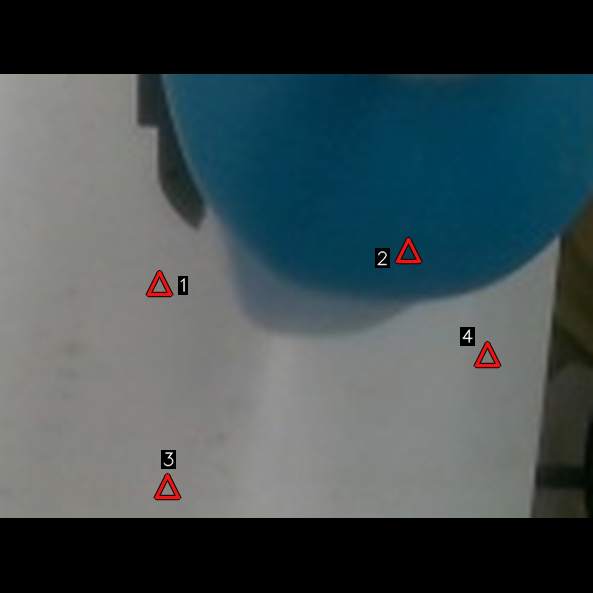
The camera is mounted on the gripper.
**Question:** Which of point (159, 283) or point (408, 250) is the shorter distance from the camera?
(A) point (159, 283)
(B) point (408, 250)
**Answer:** B

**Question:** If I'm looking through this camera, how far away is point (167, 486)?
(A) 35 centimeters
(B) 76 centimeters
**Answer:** A

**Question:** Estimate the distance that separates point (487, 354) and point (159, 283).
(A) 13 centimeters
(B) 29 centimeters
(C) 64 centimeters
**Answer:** A

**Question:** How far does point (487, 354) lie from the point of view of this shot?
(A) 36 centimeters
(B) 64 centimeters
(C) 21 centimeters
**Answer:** A

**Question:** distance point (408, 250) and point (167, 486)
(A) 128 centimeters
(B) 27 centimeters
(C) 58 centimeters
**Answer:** B

